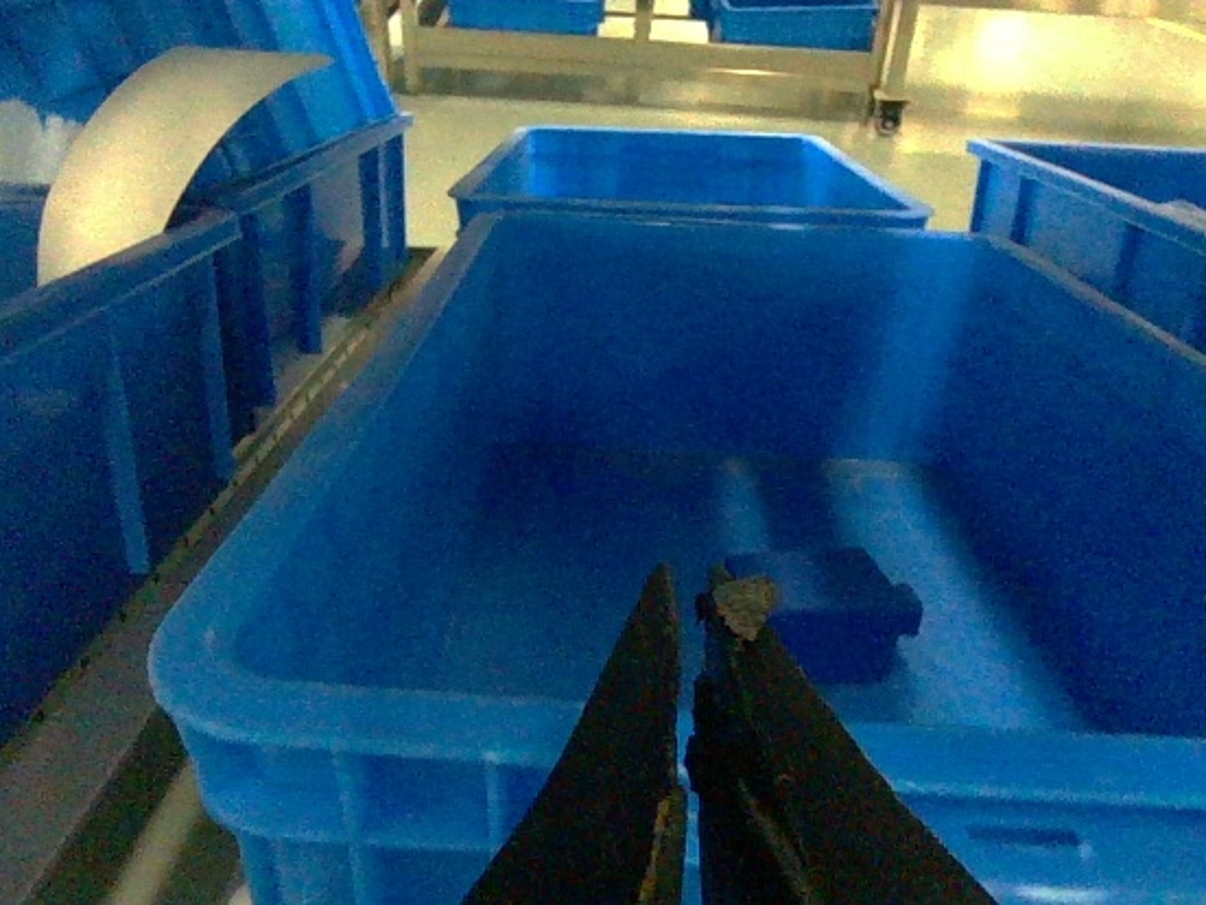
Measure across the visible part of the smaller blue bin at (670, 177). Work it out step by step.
Physical size ≈ 33.2 cm
Opposite edges: (459, 179), (879, 177)
Size in the image = √((879 − 459)² + (179 − 177)²) = 420 px
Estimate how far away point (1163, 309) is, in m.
0.61
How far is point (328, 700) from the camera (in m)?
0.15
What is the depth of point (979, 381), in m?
0.53
